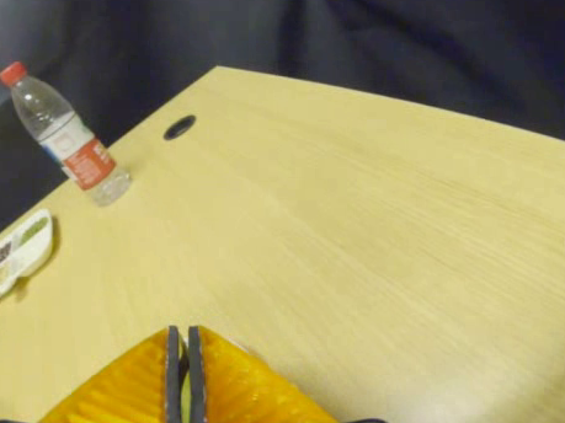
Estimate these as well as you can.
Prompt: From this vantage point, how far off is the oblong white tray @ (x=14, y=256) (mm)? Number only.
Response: 470

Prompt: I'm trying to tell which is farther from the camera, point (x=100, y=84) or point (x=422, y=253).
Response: point (x=100, y=84)

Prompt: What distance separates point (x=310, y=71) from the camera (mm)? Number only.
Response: 936

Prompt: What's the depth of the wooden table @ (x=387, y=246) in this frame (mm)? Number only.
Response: 253

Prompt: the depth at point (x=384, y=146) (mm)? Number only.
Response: 336

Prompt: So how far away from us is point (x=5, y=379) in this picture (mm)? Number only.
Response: 290

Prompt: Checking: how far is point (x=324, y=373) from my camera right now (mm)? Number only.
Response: 200

